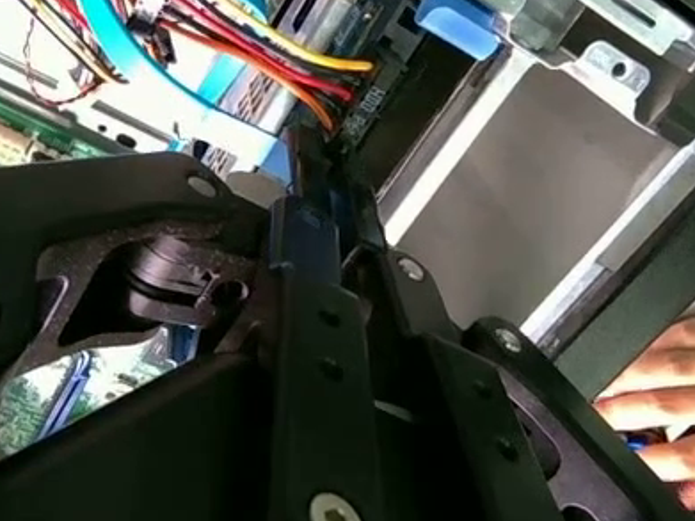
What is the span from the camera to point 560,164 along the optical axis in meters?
0.225

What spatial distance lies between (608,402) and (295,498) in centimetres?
39.6

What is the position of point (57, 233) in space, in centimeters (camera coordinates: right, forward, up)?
(-3.6, 8.3, 0.3)

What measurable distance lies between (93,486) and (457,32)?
111 millimetres

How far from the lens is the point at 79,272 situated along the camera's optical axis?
9.0 cm

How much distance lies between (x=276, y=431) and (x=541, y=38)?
115mm

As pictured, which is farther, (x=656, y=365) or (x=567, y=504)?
(x=656, y=365)

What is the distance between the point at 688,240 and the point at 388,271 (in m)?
0.079

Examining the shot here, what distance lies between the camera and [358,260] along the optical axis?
0.425ft

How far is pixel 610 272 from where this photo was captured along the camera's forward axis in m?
0.171

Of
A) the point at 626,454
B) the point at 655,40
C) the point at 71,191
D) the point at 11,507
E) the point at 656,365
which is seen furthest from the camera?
the point at 656,365

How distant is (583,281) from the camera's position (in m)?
0.173

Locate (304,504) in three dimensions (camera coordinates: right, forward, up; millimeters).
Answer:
(-4, 67, -23)

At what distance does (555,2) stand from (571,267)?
0.198 feet

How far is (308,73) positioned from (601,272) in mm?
83

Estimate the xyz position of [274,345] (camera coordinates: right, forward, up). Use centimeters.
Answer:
(-0.9, 8.6, -1.0)

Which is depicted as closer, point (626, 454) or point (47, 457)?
point (47, 457)

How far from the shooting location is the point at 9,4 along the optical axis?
26.2 centimetres

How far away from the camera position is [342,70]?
0.143 meters

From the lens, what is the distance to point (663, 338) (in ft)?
1.383

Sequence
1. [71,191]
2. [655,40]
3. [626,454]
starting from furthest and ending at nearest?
[655,40], [626,454], [71,191]

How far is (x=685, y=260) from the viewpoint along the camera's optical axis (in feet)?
0.543

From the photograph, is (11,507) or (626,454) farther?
(626,454)
